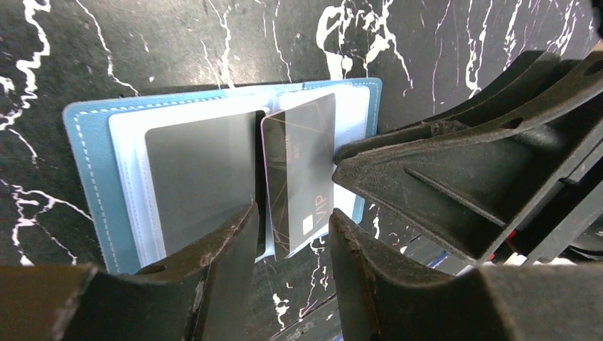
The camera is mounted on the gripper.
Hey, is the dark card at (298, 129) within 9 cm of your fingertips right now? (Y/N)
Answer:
Y
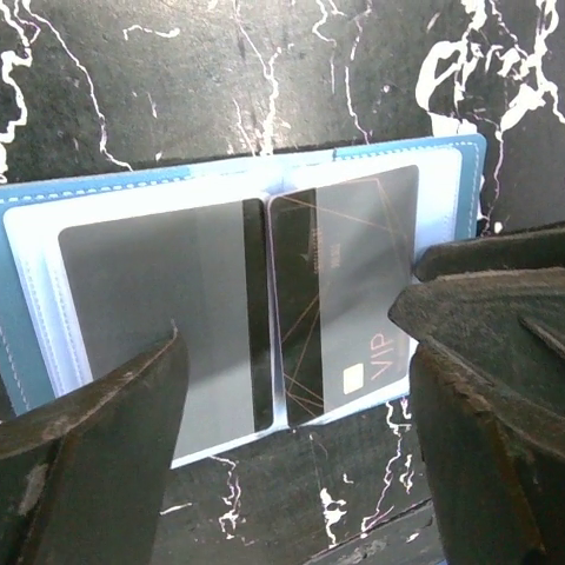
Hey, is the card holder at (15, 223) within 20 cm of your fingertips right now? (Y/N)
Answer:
Y
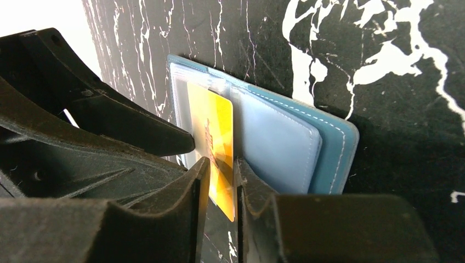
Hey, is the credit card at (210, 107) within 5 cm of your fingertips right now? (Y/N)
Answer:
Y
